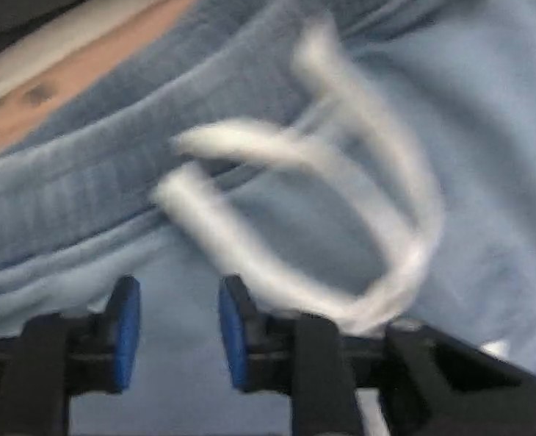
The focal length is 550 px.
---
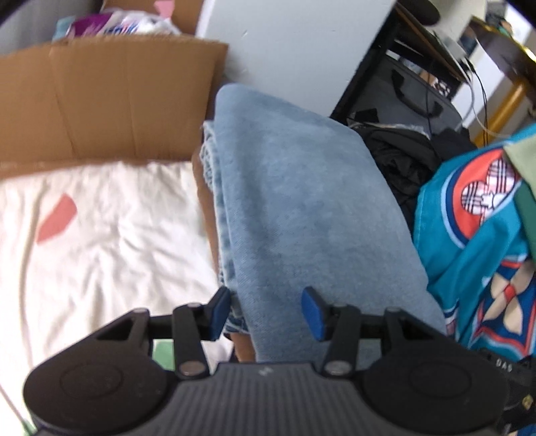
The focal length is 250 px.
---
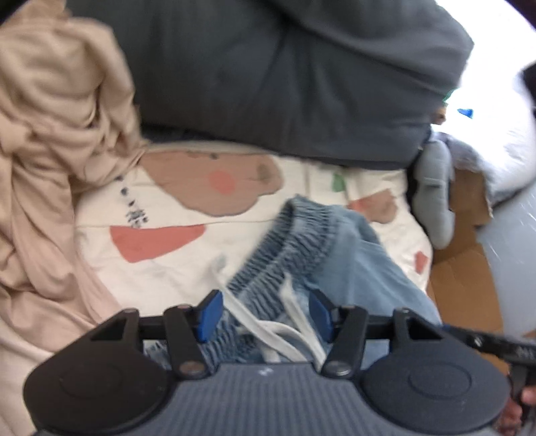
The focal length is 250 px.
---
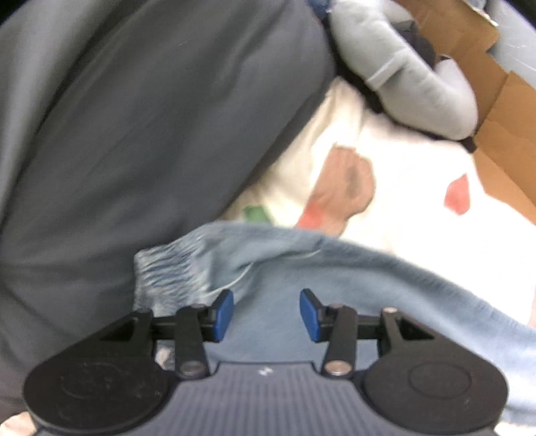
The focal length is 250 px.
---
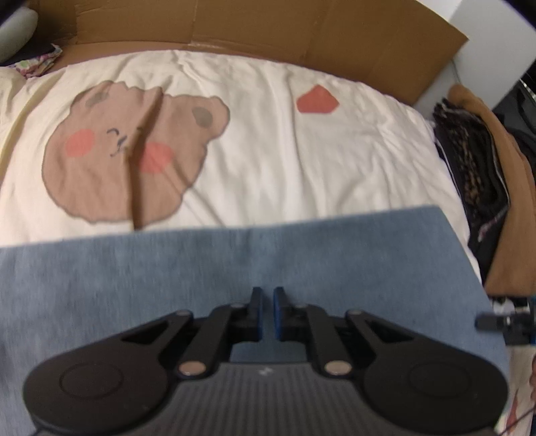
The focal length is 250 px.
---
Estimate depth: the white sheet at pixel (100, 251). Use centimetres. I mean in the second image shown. 24.5 cm.
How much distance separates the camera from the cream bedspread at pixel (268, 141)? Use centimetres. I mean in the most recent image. Looks like 23.4 cm.
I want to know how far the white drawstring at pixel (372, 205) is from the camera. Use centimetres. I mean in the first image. That's 22.0 cm.
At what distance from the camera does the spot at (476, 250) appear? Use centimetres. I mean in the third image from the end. I'd estimate 58.5 cm.
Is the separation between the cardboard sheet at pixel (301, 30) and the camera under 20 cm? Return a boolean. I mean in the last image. False
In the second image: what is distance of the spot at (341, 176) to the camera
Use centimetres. I'd estimate 22.0 cm.
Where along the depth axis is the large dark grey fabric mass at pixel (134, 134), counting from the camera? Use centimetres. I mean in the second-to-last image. It's about 17.3 cm away.
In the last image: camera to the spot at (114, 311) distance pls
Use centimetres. Maybe 12.1 cm.
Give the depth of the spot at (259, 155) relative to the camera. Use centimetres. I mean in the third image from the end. Maybe 35.2 cm.
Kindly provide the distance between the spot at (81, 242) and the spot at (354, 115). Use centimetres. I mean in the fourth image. Best guess: 36.2 cm.
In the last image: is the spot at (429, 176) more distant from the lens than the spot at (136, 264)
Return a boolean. True
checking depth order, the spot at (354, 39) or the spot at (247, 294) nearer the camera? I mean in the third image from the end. The spot at (247, 294), it seems.
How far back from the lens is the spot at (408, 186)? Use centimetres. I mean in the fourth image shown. The camera is 28.0 cm from the spot at (408, 186).
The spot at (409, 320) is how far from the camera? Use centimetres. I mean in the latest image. Looks like 16.6 cm.
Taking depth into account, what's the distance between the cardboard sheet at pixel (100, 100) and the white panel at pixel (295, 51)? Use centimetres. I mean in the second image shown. ~26.6 cm
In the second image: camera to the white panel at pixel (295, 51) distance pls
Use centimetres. Depth: 26.2 cm.
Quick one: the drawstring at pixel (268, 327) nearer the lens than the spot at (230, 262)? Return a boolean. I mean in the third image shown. True
